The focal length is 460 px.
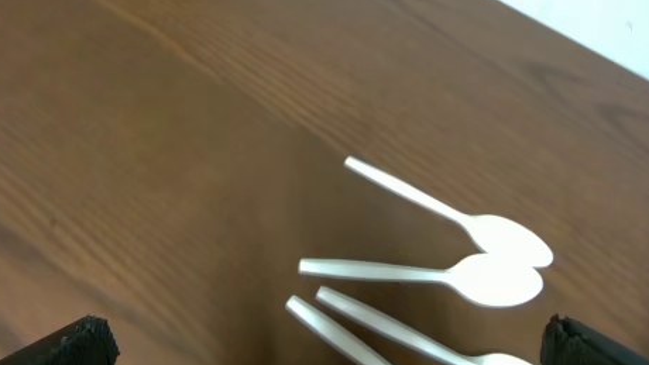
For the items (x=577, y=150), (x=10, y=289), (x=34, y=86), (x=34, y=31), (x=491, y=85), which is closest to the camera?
(x=10, y=289)

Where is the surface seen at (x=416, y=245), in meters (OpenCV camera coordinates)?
(0.067, 0.046, 0.333)

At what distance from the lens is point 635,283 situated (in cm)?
35.3

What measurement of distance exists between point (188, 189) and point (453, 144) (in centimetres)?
22.6

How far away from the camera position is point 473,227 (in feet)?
1.143

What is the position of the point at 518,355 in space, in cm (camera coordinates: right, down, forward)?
(12.7, 11.4, 29.9)

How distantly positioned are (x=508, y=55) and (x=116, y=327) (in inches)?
17.92

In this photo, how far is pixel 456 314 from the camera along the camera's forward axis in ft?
1.007

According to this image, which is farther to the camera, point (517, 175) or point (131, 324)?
point (517, 175)

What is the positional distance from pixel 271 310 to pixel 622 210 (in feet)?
1.042

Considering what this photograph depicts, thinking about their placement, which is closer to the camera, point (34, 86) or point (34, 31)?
point (34, 86)

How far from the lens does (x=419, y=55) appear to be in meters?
0.464

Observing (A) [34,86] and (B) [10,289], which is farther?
(A) [34,86]

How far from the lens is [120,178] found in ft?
1.033

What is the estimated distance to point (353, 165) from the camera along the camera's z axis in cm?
36.4

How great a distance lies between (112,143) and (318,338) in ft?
0.660

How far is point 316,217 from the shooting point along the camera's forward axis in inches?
12.95

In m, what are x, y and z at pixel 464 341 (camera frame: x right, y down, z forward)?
(0.091, 0.104, 0.297)

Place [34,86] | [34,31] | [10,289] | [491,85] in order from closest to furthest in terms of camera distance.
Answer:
[10,289] → [34,86] → [34,31] → [491,85]

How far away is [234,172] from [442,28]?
0.301 meters

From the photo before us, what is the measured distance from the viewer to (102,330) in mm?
93

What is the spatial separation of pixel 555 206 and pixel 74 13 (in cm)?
44.8

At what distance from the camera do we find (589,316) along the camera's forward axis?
0.327 meters
